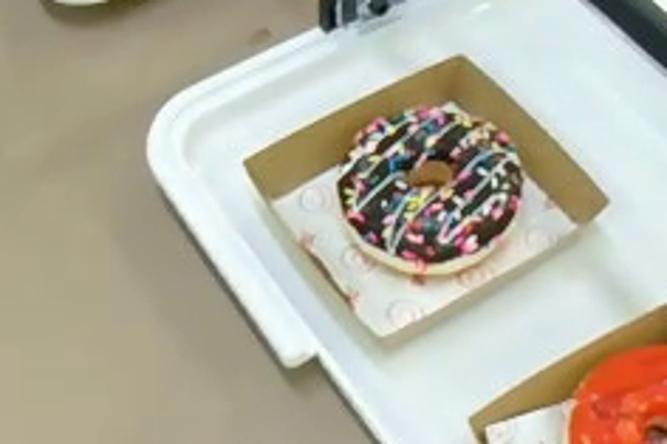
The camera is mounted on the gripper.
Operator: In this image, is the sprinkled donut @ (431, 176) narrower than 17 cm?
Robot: Yes.
